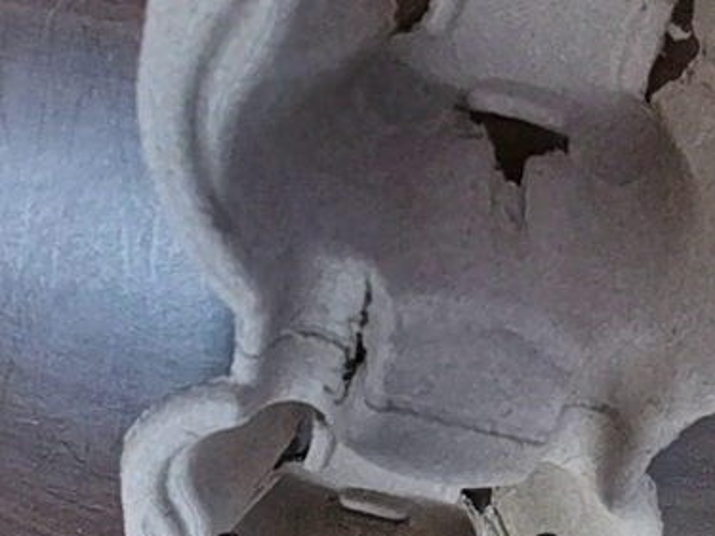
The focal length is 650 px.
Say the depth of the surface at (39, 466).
18.9cm.
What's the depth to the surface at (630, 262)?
9.6cm.
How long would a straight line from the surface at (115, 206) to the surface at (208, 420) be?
5.8cm.
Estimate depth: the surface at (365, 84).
10.5cm.
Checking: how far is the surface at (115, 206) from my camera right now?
13.5cm.
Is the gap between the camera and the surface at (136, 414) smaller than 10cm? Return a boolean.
False
